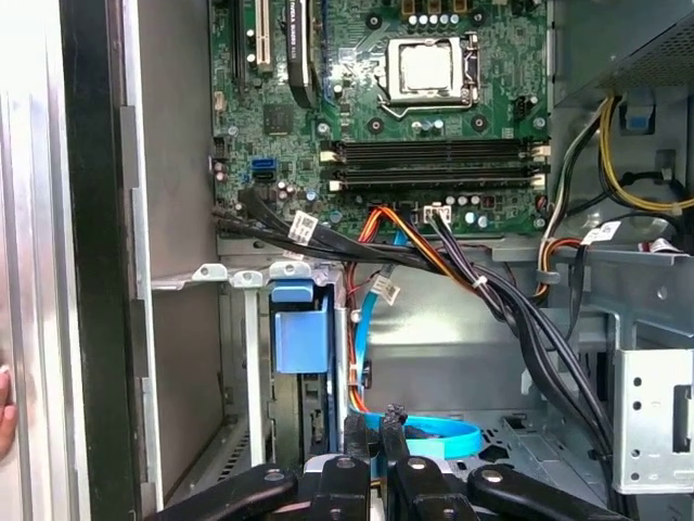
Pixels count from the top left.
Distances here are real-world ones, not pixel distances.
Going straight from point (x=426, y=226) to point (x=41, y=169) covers 30.9 centimeters.
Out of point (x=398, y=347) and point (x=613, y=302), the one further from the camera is point (x=398, y=347).
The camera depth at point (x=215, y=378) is 31.6 centimeters.
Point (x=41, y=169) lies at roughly 34.2 centimeters from the camera.
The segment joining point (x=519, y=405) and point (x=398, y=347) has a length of 10.7 centimeters.
